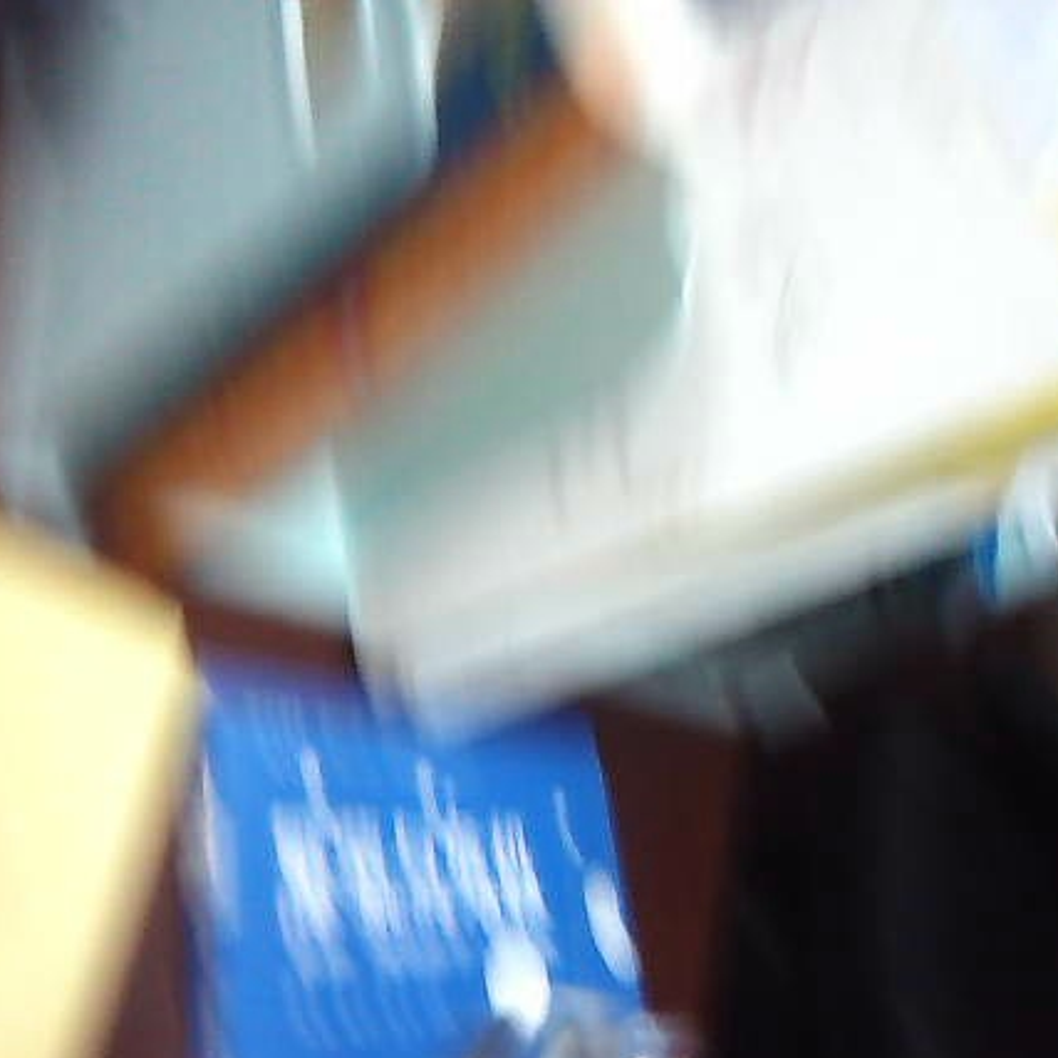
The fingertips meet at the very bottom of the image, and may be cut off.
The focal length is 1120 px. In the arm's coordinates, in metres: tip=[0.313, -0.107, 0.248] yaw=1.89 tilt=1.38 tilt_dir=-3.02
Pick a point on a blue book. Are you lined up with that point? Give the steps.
Blue book: pixel (400, 915)
Where the gripper would land, going straight down: left of the picture
Error right in the picture ≈ 0.104 m
Error up in the picture ≈ 0.130 m
Picture right, in the arm's axes = (cos(yaw), sin(yaw)) = (cos(1.89), sin(1.89)) = (-0.314, 0.949)
Picture up, in the arm's axes = (-sin(yaw), cos(yaw)) = (-0.949, -0.314)
Move = error right * picture right + error up * picture up = 0.104 * (-0.314, 0.949) + 0.130 * (-0.949, -0.314) = (-0.156, 0.058) m
New position = tip + move = (0.313, -0.107) + (-0.156, 0.058) = (0.157, -0.049) m
Distance to move = sqrt((-0.156)^2 + 0.058^2) = 0.166 m
Lined up (within 0.02 m)? 0.166 >= 0.02, so no
